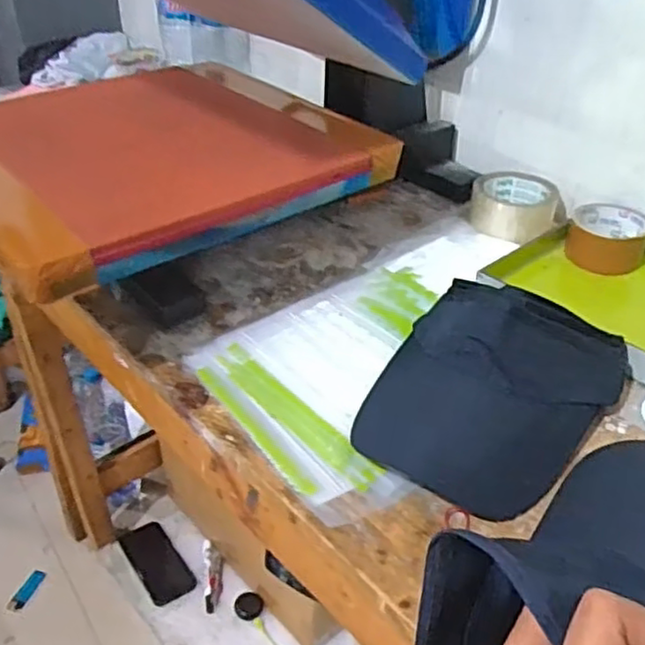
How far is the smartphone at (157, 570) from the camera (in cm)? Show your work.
Edges: (137, 528), (179, 598)
Actual size across the line of sight ~ 14.9 cm
Size in pixels = sqrt((179 - 137)**2 + (598 - 528)**2) = 82 px
Focal length ~ 690 px
Depth = focal length * actual size / size in pixels = 690 * 14.9 / 82 = 125.4 cm
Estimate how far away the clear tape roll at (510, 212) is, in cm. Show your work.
Edges: (469, 208), (563, 208)
Actual size across the line of sight ~ 11.7 cm
Size in pixels = 563 - 469 = 94 px
Depth = focal length * actual size / size in pixels = 690 * 11.7 / 94 = 85.9 cm
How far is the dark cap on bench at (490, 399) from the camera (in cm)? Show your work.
Edges: (546, 301), (440, 498)
Actual size across the line of sight ~ 18.3 cm
Size in pixels = sqrt((546 - 440)**2 + (498 - 301)**2) = 224 px
Depth = focal length * actual size / size in pixels = 690 * 18.3 / 224 = 56.4 cm
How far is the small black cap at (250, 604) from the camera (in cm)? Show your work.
Edges: (233, 606), (264, 606)
Actual size across the line of sight ~ 5.4 cm
Size in pixels = 264 - 233 = 31 px
Depth = focal length * actual size / size in pixels = 690 * 5.4 / 31 = 120.2 cm
